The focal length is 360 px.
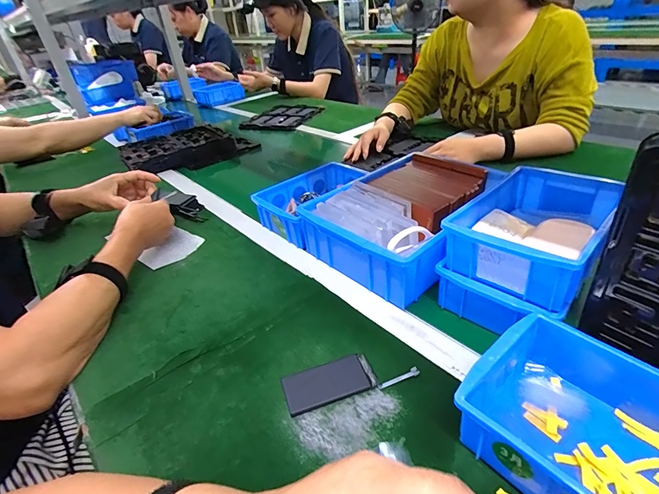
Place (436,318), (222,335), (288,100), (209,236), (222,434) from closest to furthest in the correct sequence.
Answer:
(222,434) → (222,335) → (436,318) → (209,236) → (288,100)

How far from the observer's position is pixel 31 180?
40.70 inches

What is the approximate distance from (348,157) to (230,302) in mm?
510

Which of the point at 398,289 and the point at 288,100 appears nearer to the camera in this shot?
the point at 398,289

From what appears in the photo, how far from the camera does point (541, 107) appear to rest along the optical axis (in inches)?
31.97

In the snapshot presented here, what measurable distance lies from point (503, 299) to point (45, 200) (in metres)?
0.777

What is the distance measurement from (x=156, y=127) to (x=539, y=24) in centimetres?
110.0

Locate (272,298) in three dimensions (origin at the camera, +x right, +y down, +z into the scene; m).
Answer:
(-0.076, 0.070, 0.478)

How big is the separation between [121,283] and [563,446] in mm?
517

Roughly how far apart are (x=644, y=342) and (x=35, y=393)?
1.836ft

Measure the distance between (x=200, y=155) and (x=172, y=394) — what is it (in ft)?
2.506

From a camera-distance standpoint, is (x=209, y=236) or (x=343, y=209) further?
(x=209, y=236)

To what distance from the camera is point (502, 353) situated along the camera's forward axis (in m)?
0.300

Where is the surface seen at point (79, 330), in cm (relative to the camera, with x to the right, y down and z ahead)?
(-28.3, 9.5, 40.3)

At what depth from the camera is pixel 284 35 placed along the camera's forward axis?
5.331 ft

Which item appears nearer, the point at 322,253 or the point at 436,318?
the point at 436,318

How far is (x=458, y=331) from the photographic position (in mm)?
476

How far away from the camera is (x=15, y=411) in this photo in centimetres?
35.1

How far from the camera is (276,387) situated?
0.364 metres

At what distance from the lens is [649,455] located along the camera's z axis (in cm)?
27.2

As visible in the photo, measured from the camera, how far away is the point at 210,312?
0.470m

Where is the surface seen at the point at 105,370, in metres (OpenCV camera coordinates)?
(-0.255, 0.141, 0.405)

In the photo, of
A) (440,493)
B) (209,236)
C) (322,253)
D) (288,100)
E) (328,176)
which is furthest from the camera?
(288,100)
